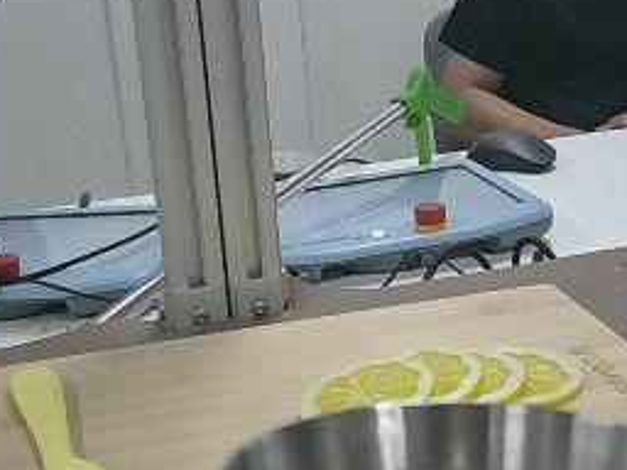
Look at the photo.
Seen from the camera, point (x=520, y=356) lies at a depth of 51cm.
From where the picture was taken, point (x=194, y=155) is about 59cm away.
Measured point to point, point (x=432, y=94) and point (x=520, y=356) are 83cm apart.
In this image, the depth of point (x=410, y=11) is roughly 265cm.
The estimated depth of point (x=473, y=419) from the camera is 15cm.
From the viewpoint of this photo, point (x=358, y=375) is 49cm away.
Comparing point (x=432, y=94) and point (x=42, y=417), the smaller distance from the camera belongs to point (x=42, y=417).
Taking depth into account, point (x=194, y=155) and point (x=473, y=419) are 46cm apart.
